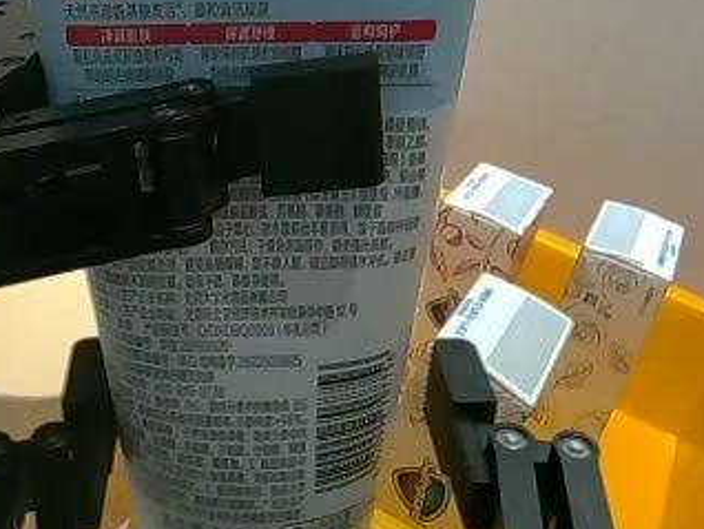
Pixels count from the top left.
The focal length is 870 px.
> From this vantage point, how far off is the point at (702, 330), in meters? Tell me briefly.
In this image, the depth of the point at (702, 330) is roughly 0.427 m.
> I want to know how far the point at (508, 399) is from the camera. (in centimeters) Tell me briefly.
The point at (508, 399) lies at roughly 26.7 cm from the camera.
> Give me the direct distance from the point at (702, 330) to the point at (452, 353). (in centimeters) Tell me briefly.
The straight-line distance between the point at (702, 330) and the point at (452, 353) is 29.2 cm.
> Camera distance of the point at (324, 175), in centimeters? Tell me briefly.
Relative to the camera, the point at (324, 175) sits at a depth of 12.8 cm.
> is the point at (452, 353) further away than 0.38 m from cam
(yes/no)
No
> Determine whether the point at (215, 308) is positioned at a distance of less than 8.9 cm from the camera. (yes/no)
No
